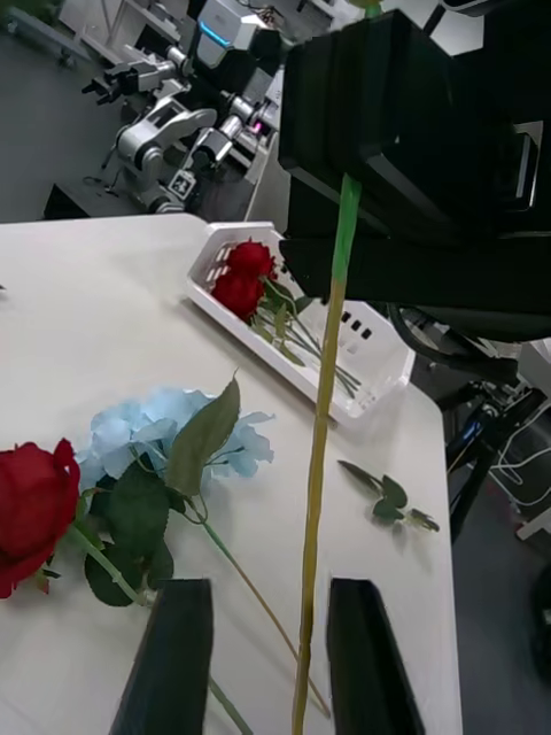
To grasp the red flower at (251, 258), what opening width is needed? -> 1.9 inches
How far back from the lens is the red rose at (241, 294)? -> 26.2 inches
6.7 inches wide hole, the red rose at (241, 294) pass or not
(Y/N) -> Y
How long is the red flower at (251, 258) in actual size? -> 2.8 inches
Which one is closer to the lens, the stem at (247, 730) or the red flower at (251, 258), in this image? -> the stem
